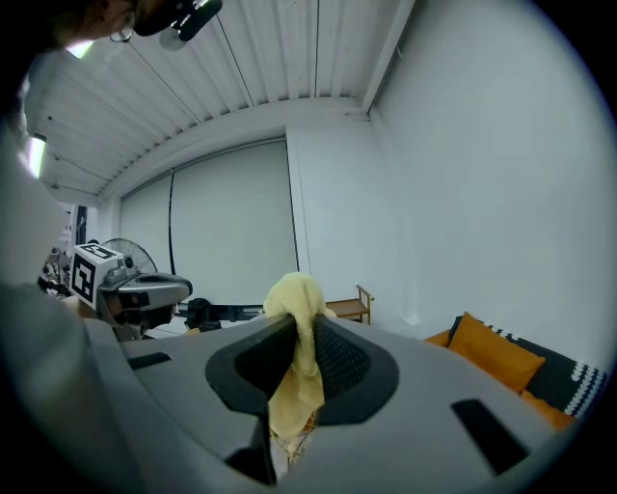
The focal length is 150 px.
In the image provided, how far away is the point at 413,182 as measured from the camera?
1068mm

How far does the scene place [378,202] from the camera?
53.92 inches

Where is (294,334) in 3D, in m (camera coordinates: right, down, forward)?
(-0.011, 0.065, 0.096)

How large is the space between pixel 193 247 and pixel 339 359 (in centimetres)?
217.2

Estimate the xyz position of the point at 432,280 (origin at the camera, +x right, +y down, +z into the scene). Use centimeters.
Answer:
(100.6, 29.0, 96.1)

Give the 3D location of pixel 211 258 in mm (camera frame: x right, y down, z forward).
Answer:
(-1202, 164, 1596)

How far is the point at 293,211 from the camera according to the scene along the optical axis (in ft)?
4.607

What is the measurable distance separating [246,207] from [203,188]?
2.440 ft

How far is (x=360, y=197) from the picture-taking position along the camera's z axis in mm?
1382

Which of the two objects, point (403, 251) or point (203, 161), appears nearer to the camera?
point (403, 251)

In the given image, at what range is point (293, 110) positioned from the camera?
1.382 metres

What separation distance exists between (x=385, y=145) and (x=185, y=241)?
2729mm

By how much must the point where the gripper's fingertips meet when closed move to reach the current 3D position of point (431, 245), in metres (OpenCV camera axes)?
(0.983, -0.047, 0.855)

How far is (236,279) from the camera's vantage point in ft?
5.178

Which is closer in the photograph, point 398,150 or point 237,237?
point 398,150

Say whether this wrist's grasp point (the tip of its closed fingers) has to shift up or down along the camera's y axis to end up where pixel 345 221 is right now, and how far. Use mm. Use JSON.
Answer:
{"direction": "up", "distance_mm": 281}

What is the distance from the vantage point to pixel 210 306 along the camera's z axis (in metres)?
1.530

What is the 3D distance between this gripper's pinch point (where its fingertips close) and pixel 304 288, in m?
0.021

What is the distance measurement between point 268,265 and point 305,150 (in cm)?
132.8

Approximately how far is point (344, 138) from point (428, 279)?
1668 mm

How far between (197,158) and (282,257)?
1936 millimetres

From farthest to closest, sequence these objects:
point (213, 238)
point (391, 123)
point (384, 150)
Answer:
point (213, 238), point (384, 150), point (391, 123)

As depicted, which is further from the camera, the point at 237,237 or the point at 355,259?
the point at 237,237

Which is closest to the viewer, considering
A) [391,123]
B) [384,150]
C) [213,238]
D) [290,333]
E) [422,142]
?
[290,333]

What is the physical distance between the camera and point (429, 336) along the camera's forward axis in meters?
0.922

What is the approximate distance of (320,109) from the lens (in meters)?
1.375

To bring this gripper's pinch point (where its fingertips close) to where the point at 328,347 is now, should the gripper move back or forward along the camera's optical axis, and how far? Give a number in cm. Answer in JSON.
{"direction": "back", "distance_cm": 2.7}
